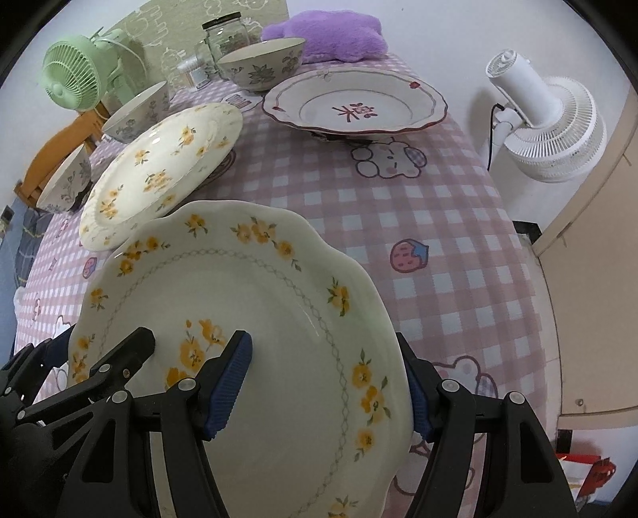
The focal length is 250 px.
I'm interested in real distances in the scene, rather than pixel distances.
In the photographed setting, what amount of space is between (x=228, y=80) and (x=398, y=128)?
39.3cm

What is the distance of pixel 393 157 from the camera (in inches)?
7.07

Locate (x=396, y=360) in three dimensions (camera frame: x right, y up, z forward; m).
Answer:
(0.029, -0.032, 0.082)

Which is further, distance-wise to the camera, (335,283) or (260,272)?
(260,272)

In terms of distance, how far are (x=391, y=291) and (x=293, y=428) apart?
0.089 meters

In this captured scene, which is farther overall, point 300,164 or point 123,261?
point 300,164

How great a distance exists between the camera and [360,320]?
9.4 cm

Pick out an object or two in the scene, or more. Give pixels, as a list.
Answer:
- beige cabinet door [598, 255]
- white fan [546, 119]

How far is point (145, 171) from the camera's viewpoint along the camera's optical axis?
0.217 m

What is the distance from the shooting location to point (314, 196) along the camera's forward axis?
0.169 m

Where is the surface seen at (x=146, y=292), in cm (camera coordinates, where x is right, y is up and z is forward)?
(-11.4, -1.3, 13.5)

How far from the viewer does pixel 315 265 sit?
0.357 ft

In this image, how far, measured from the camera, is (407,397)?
0.249 feet

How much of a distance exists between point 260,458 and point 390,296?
113mm

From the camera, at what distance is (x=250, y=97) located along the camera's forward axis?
0.893 ft

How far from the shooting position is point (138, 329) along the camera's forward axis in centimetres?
11.4

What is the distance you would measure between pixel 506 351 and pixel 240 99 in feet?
1.323

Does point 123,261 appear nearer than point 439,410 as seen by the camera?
No
